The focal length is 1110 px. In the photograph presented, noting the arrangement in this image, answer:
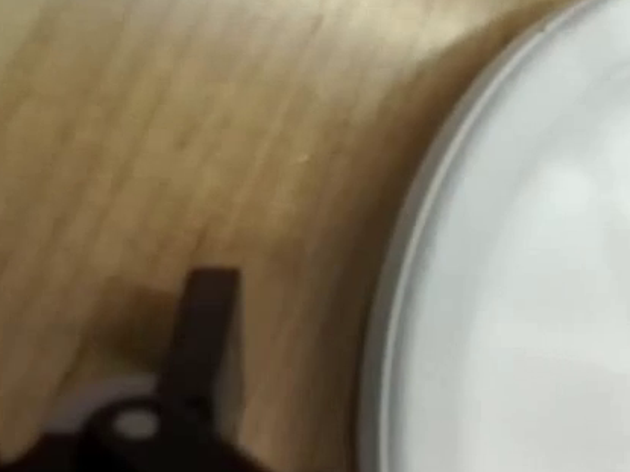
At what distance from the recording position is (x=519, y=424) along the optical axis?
17.8cm

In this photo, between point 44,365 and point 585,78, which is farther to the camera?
point 585,78

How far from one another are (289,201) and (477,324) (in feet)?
0.113

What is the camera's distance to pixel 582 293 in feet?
0.607

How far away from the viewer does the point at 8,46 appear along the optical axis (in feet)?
0.493

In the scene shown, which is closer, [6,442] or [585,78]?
[6,442]

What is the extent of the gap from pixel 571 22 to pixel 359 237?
0.047 meters

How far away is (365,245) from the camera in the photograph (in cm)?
17.3

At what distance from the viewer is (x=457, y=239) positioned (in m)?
0.160

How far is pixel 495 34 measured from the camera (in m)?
0.185

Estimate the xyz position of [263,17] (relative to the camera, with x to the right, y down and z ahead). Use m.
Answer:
(-0.008, -0.033, 0.167)

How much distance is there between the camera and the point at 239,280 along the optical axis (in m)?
0.149

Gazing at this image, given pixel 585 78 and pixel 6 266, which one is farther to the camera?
pixel 585 78

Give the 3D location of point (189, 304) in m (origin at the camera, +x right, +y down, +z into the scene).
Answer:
(-0.016, 0.009, 0.142)

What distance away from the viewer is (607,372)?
18.7 cm

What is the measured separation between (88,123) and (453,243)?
0.178 ft

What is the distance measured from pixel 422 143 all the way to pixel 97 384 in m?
0.064

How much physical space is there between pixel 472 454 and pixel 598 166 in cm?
5.3

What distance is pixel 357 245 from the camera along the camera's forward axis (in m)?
0.172

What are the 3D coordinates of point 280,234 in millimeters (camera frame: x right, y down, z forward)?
(-5, 0, 167)

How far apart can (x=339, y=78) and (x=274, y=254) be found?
0.029 m
